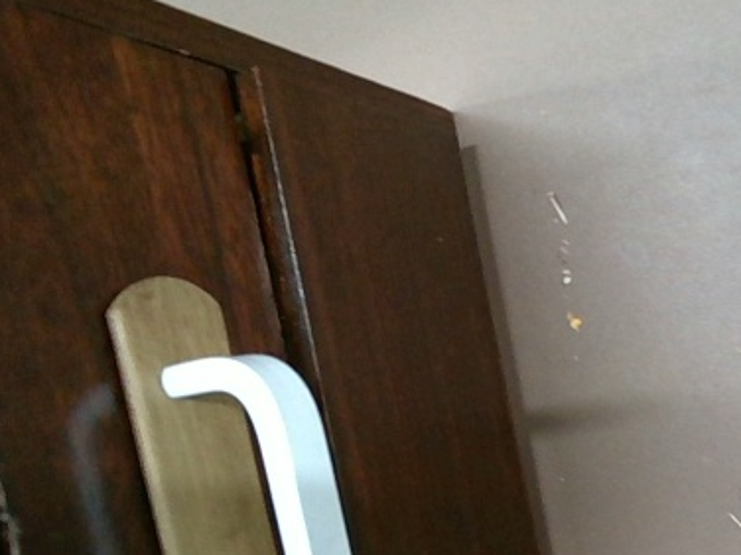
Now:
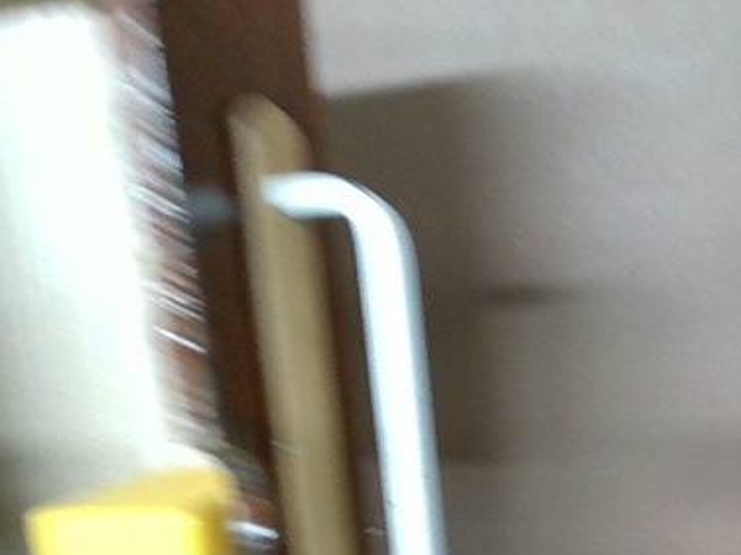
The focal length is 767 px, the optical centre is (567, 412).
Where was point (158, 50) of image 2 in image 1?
moved
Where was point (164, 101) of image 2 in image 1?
moved
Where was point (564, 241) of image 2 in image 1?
out of view
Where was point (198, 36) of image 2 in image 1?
moved
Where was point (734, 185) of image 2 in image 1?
out of view
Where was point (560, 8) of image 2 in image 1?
out of view
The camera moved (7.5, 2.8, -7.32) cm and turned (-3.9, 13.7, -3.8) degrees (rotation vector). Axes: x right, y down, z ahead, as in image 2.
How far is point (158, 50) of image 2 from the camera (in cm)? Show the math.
In image 1: it moved, so can't triangulate
Depth by eye: about 16.1 cm
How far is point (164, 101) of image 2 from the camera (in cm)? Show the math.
In image 1: it moved, so can't triangulate
Depth by eye: about 16.2 cm
